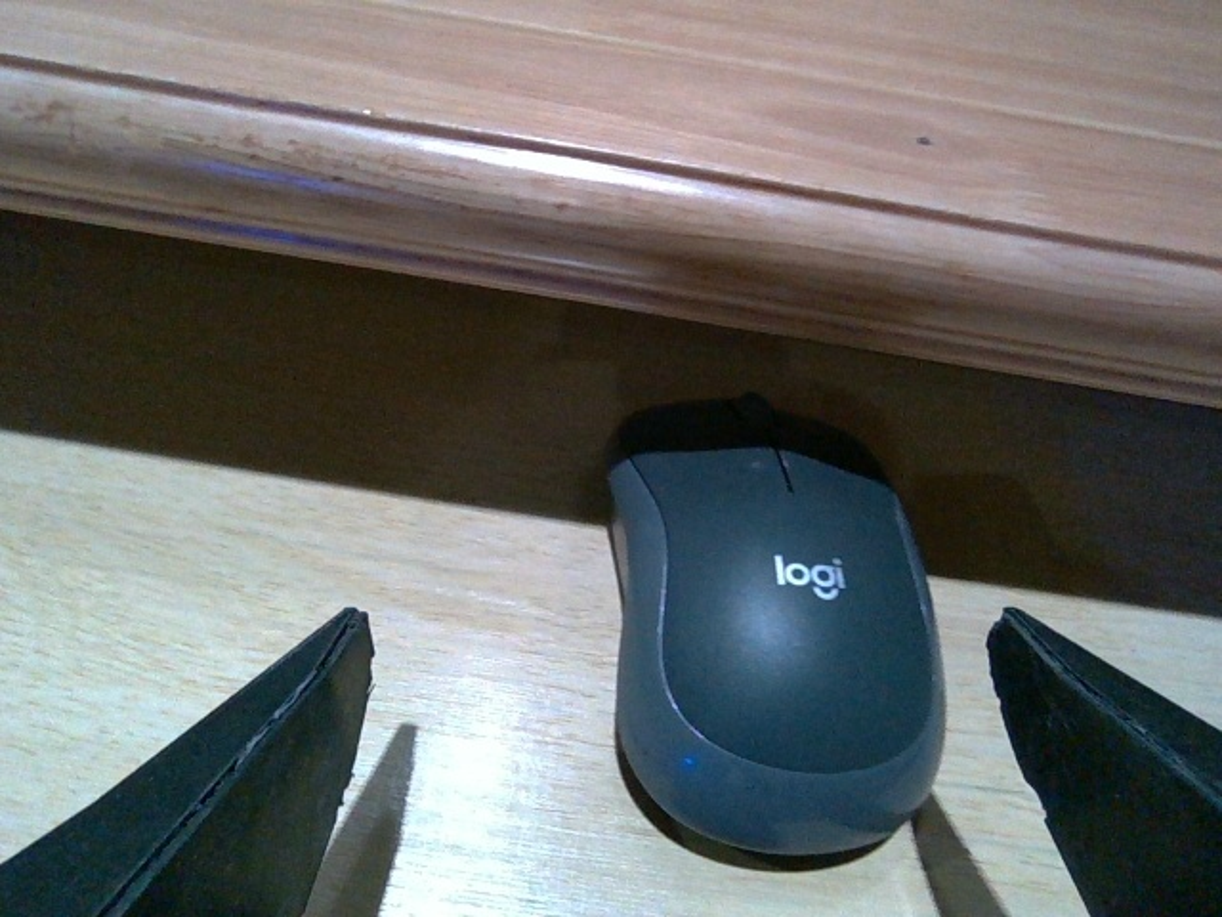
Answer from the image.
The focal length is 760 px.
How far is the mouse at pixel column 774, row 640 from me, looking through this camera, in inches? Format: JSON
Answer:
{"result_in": 4.7}
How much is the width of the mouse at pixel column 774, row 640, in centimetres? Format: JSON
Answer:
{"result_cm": 5.3}
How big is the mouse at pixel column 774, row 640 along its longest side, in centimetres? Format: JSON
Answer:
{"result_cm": 8.2}
